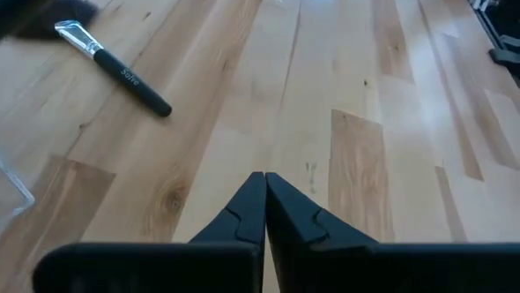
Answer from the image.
**Question:** If the robot grabbed at the view's centre and missed the brush @ (70, 11), on which side of the brush @ (70, 11) did that attempt land, right or left?
**Answer:** right

**Question:** Which way should the gripper drift, left or right, to bump into the silver ferrule @ (70, 29)?
**Answer:** left

**Question:** Should a centred tool travel towards or away from the right side of the frame to grab the brush @ (70, 11)?
**Answer:** away from

**Question:** Should the operator aim the camera further right or left to frame the silver ferrule @ (70, 29) in the middle?
**Answer:** left

